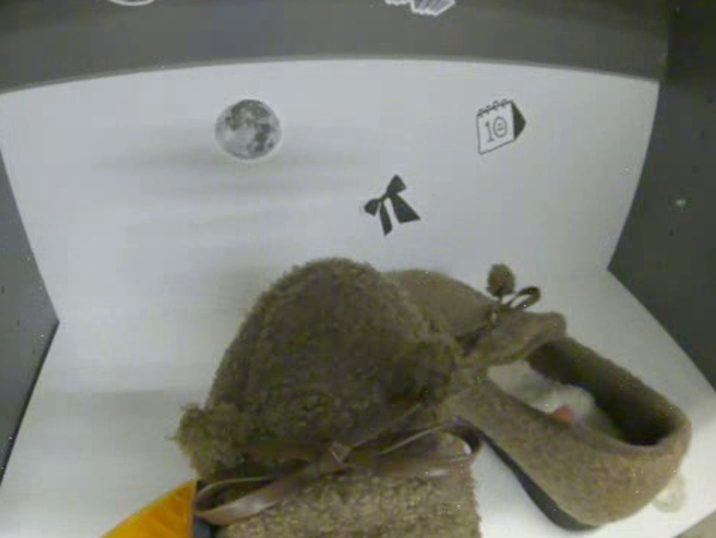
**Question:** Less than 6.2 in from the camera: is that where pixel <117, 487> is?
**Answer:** No

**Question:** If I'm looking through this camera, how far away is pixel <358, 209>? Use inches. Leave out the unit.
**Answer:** 12.3

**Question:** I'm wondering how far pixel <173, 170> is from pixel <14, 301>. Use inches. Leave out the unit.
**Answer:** 5.6

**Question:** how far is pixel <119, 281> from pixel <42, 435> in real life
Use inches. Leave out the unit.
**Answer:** 5.3

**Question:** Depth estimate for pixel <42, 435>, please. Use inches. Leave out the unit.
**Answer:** 9.3

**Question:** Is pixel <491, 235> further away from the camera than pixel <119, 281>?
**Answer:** Yes

